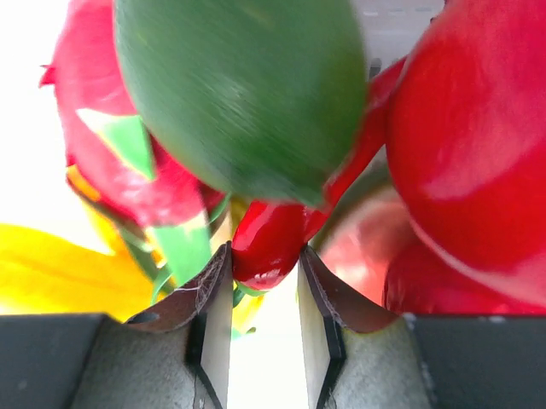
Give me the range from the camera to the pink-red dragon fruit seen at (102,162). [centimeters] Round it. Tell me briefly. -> The camera is separated from the pink-red dragon fruit seen at (102,162) by 14cm.
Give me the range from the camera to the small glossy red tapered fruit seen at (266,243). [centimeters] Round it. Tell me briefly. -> The camera is separated from the small glossy red tapered fruit seen at (266,243) by 13cm.
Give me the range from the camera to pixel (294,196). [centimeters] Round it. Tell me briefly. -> The camera is separated from pixel (294,196) by 11cm.
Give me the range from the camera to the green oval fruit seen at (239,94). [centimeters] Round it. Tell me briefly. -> The camera is separated from the green oval fruit seen at (239,94) by 9cm.
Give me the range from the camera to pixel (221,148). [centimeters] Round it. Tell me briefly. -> The camera is separated from pixel (221,148) by 9cm.
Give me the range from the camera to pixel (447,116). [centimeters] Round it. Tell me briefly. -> The camera is separated from pixel (447,116) by 9cm.
